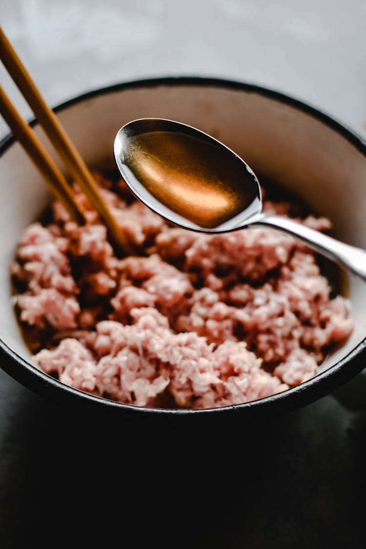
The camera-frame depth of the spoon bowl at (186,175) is 0.289 m.
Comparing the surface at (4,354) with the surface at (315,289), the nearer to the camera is the surface at (4,354).
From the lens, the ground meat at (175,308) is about 0.298 m away.
